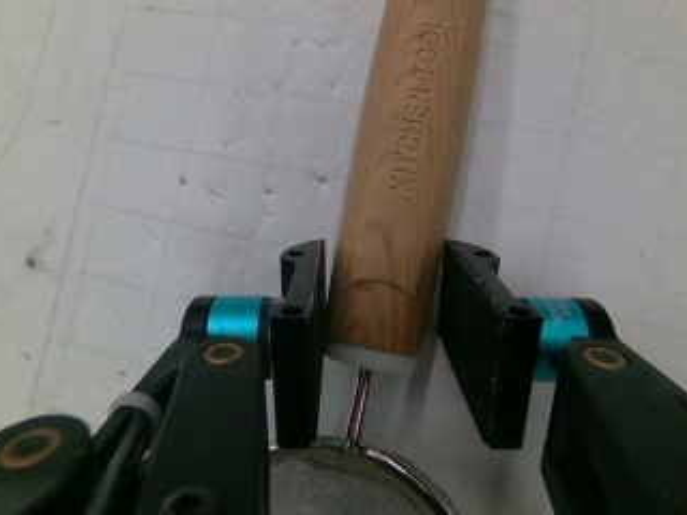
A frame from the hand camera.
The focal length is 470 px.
Tell me which of the point at (481, 254) and the point at (320, 93) is more distant from the lens. point at (320, 93)
Tell me which of the point at (305, 492) and the point at (179, 181) is more distant from the lens. point at (179, 181)
Tell me which of the point at (260, 258) and the point at (413, 262) is more distant from the lens. point at (260, 258)
